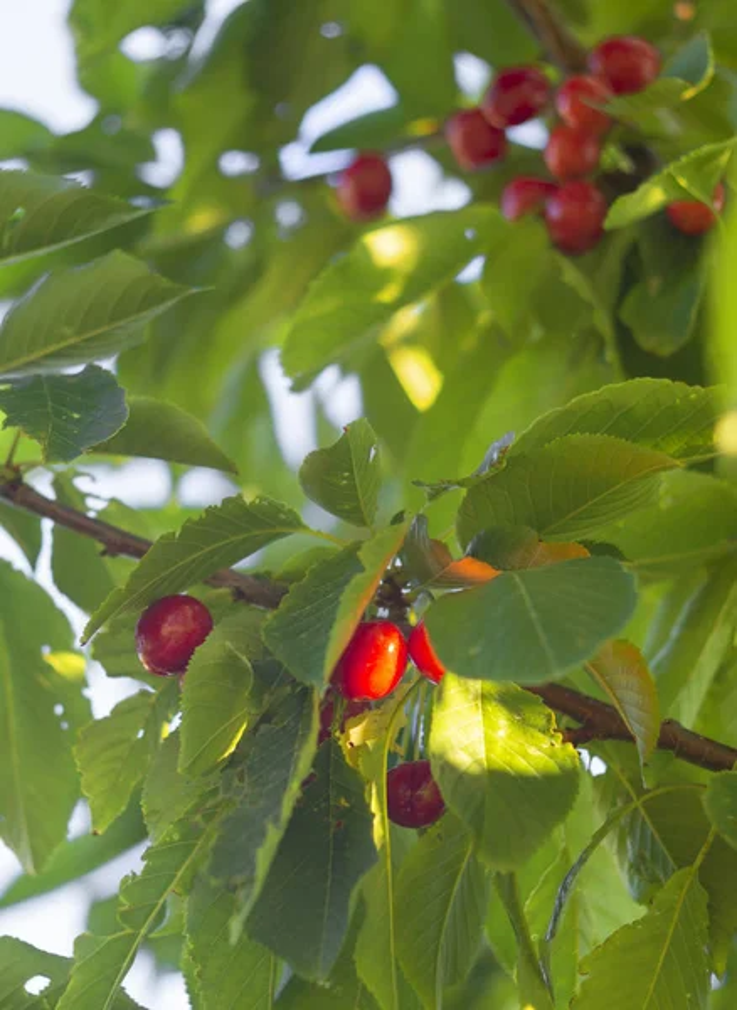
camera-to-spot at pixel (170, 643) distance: 51 centimeters
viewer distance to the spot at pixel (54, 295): 54 centimeters
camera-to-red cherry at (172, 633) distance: 51 centimeters
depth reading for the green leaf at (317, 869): 45 centimeters
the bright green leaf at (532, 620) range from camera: 42 centimeters
